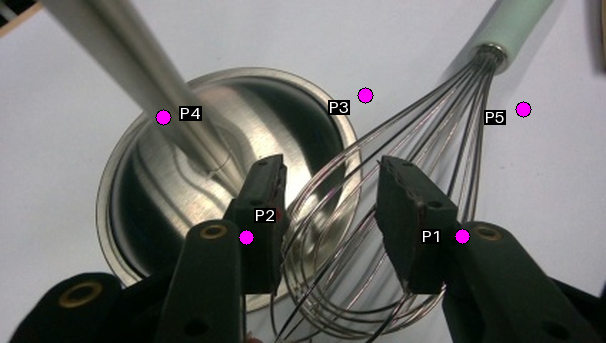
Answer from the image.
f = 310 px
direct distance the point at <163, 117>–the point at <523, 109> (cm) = 17.6
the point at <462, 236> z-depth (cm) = 6.8
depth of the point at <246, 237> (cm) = 7.8
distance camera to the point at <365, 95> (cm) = 18.0
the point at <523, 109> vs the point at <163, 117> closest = point at <163, 117>
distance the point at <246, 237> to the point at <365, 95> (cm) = 13.0
